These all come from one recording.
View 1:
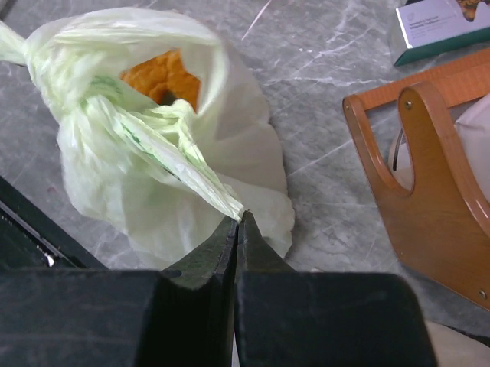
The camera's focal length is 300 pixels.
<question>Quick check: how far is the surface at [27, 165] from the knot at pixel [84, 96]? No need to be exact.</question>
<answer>About 13 inches.</answer>
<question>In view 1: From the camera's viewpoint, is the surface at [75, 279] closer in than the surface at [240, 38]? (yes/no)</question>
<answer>Yes.</answer>
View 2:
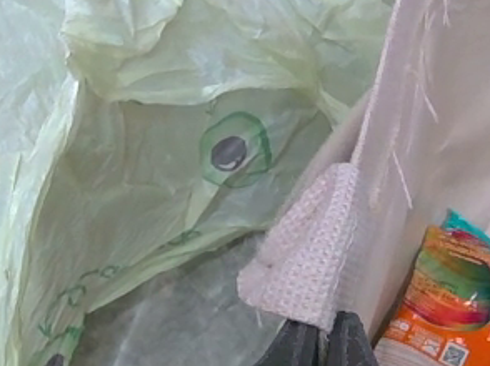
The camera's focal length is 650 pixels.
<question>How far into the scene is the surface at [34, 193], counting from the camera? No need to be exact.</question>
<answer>About 10 inches.</answer>
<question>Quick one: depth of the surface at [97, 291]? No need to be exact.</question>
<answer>About 14 inches.</answer>
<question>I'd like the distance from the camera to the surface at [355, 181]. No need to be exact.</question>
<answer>About 6 inches.</answer>
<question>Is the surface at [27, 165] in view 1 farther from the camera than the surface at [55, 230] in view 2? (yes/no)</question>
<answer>Yes.</answer>
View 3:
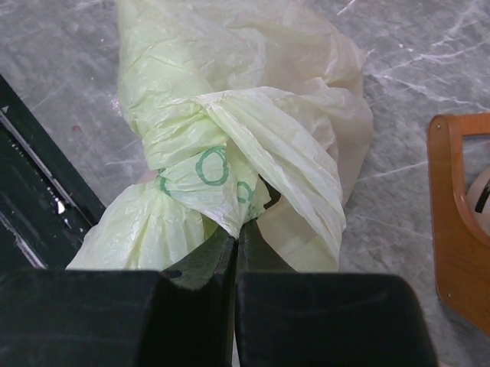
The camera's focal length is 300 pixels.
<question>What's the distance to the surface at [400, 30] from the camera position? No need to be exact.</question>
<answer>About 12 inches.</answer>
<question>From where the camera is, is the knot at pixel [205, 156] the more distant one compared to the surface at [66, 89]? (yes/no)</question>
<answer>No.</answer>
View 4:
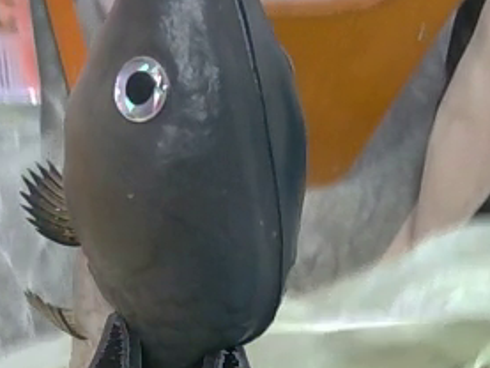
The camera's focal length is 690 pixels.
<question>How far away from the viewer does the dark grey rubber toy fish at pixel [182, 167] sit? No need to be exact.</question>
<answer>About 4 inches.</answer>
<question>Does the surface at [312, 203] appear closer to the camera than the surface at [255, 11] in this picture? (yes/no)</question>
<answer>No.</answer>
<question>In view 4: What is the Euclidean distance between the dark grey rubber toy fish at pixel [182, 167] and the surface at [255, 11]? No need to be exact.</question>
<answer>About 1 inch.</answer>
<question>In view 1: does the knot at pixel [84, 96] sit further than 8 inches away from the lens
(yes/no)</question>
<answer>No.</answer>
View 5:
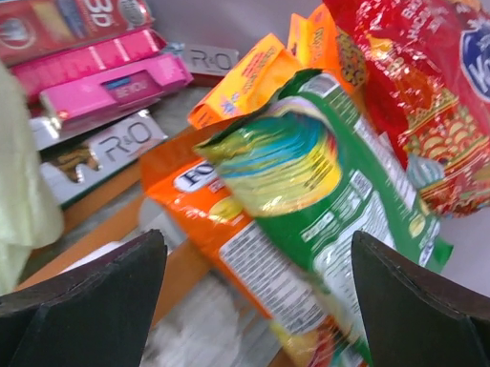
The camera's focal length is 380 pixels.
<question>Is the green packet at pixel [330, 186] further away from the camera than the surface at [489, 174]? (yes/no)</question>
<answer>No.</answer>
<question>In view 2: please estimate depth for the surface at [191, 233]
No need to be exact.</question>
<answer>About 15 inches.</answer>
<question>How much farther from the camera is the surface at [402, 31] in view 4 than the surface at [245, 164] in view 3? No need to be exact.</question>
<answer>11 inches.</answer>
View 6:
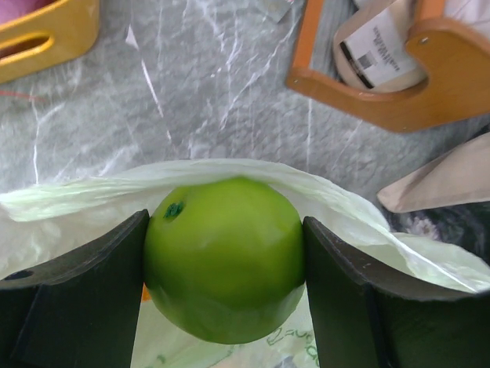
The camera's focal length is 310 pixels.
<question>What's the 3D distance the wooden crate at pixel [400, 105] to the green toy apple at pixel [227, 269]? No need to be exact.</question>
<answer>About 13 inches.</answer>
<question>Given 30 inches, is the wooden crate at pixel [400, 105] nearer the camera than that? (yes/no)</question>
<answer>Yes.</answer>
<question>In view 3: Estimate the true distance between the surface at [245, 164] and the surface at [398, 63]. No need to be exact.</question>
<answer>About 11 inches.</answer>
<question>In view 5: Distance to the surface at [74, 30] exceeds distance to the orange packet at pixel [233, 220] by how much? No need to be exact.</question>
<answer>About 9 inches.</answer>
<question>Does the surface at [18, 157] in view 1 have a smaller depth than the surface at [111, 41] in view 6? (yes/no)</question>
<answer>No.</answer>
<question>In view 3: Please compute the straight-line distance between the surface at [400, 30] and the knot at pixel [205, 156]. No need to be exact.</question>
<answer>About 12 inches.</answer>
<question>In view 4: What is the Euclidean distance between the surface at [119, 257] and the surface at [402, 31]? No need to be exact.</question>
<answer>About 13 inches.</answer>
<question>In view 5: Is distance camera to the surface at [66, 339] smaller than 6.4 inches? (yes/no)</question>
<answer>Yes.</answer>
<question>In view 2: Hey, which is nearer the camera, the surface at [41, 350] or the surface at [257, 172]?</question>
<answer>The surface at [41, 350].</answer>
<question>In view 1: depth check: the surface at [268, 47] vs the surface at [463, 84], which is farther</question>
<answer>The surface at [268, 47].</answer>
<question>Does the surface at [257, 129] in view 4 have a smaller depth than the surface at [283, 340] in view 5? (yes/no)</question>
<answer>Yes.</answer>
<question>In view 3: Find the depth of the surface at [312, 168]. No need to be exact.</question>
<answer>About 5 inches.</answer>
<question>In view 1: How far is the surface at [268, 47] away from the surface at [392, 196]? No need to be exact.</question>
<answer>About 9 inches.</answer>
